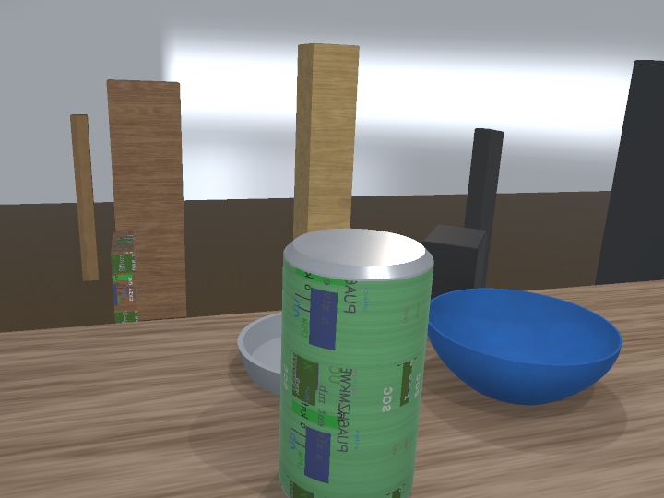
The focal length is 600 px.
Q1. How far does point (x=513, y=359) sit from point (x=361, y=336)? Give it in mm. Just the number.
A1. 227

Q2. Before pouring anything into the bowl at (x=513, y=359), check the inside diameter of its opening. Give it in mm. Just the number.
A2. 121

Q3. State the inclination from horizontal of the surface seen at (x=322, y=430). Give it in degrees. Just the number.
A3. 90

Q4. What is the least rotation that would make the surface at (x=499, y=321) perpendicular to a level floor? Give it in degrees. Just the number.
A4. 36

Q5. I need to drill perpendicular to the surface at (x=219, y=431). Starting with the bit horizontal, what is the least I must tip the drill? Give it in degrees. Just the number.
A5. 90

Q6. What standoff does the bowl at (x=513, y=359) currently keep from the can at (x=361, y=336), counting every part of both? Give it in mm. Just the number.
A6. 66

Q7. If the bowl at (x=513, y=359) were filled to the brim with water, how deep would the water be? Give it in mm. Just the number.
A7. 39

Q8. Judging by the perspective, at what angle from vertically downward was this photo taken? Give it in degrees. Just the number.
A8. 73

